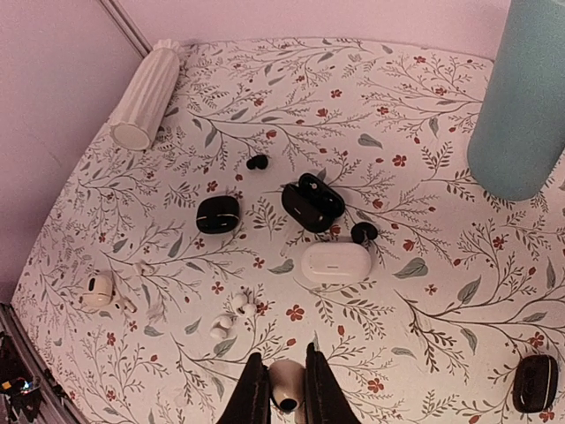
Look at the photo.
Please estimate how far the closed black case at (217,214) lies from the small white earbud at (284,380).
About 27.3 cm.
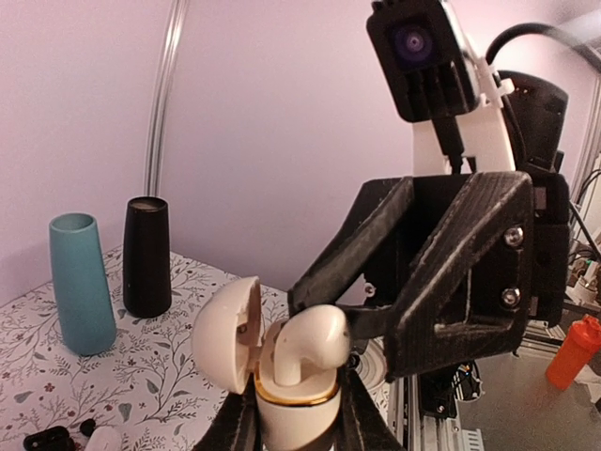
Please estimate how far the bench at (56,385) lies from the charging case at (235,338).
About 47.8 cm.
